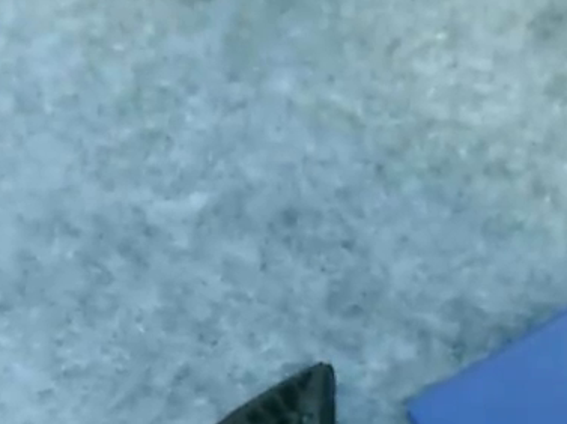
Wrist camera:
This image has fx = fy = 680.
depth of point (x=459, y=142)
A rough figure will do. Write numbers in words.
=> twelve centimetres
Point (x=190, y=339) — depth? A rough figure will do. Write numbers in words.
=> thirteen centimetres
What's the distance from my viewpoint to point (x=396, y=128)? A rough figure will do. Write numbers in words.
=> twelve centimetres
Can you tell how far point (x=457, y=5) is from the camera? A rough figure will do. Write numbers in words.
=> twelve centimetres
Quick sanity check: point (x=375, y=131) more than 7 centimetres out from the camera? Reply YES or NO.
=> YES
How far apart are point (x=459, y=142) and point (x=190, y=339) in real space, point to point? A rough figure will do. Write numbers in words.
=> six centimetres
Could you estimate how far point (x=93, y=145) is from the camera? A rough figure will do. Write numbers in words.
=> fourteen centimetres
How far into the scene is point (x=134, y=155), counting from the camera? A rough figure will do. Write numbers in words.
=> thirteen centimetres
